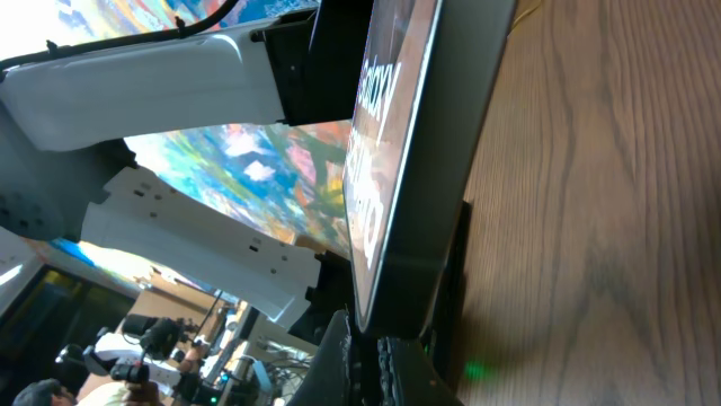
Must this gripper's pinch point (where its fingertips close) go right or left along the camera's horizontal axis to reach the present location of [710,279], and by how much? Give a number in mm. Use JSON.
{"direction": "right", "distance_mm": 208}

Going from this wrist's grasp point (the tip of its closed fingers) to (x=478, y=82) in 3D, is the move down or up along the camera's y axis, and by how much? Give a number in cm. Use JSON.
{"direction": "up", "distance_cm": 5.0}

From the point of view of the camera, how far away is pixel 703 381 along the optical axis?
19.6 cm

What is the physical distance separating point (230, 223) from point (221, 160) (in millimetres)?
1044

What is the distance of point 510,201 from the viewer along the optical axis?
1.362 feet

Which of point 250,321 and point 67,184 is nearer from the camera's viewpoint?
point 67,184

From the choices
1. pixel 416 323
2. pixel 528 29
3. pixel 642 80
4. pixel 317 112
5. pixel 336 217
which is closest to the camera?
pixel 416 323

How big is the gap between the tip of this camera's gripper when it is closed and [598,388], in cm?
23.3

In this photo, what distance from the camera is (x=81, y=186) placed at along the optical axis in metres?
0.269

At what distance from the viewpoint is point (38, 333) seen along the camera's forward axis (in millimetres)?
3853

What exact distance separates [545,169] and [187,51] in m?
0.353

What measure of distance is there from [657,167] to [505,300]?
16.7 centimetres

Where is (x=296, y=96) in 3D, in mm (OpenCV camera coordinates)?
(-35, -61, 212)

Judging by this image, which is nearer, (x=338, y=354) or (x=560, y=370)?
(x=338, y=354)

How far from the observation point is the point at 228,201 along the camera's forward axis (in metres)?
1.528

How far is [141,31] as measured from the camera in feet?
2.918

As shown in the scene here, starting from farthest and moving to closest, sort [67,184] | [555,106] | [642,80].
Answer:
[555,106] > [642,80] > [67,184]

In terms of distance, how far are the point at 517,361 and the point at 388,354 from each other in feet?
0.947

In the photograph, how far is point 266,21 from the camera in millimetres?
217

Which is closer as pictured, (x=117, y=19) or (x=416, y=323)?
(x=416, y=323)

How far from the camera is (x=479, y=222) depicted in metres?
0.450

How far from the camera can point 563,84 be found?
1.407 ft

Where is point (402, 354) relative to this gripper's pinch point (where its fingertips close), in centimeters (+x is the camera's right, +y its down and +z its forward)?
(0.9, -0.6, -2.7)

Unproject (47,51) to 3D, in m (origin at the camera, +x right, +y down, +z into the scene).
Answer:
(-0.192, -0.093, 0.225)

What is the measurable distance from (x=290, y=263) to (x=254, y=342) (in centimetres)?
102.2

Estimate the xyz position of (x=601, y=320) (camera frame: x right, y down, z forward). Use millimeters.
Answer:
(174, 85, 259)

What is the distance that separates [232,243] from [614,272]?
0.303m
